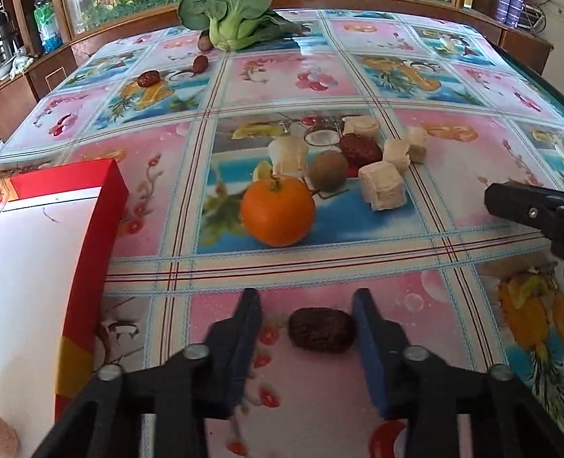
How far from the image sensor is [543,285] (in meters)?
0.119

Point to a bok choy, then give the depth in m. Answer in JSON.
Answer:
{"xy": [231, 15], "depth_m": 0.298}

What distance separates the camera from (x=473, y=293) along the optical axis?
123mm

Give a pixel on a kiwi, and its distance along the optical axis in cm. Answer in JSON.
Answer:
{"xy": [328, 170], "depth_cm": 16.0}

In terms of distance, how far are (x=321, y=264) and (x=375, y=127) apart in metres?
0.107

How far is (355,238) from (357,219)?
0.044 ft

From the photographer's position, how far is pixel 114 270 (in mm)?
144

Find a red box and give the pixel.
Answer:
(15, 272)

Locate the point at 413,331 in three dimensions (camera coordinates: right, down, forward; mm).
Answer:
(57, 46, 116)

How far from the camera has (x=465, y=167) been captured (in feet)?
0.589

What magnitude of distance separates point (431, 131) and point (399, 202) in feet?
0.341

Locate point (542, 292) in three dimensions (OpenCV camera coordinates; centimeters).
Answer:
(14.6, 3.8, 11.6)

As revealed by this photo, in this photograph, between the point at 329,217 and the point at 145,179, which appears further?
the point at 145,179

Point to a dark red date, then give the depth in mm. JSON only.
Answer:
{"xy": [321, 331], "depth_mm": 110}

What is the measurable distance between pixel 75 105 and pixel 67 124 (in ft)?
0.161

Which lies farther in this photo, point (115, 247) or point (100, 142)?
point (100, 142)

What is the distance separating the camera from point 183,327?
12.5 centimetres

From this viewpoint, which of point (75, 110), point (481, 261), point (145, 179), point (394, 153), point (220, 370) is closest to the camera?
point (220, 370)

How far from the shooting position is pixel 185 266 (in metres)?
0.145

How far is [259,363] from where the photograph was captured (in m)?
0.113

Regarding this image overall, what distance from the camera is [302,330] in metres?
0.113
